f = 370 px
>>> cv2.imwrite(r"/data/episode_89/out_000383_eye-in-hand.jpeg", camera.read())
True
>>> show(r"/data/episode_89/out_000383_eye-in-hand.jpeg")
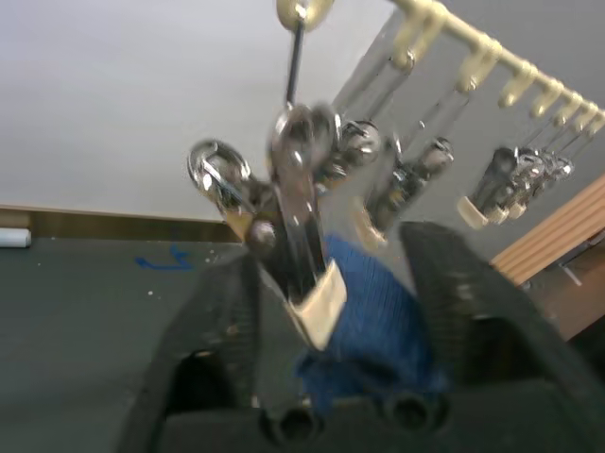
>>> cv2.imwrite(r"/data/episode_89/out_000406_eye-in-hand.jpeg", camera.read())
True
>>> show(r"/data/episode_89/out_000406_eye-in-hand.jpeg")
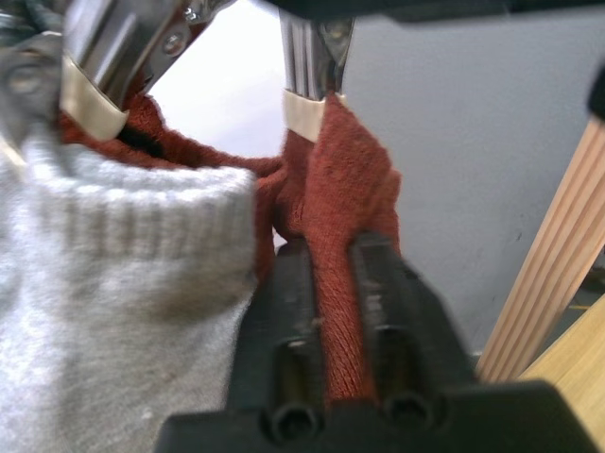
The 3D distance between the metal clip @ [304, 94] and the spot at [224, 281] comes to 5.7 cm.
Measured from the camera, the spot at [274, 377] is 6.4 cm away.
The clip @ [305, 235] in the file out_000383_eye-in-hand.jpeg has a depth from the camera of 9.8 cm.
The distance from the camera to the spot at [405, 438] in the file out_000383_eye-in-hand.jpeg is 5.1 cm.
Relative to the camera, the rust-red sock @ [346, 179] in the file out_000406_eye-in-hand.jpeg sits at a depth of 8.5 cm.
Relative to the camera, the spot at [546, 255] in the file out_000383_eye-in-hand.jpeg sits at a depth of 47.0 cm.
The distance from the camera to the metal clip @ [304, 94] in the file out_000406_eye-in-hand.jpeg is 10.3 cm.
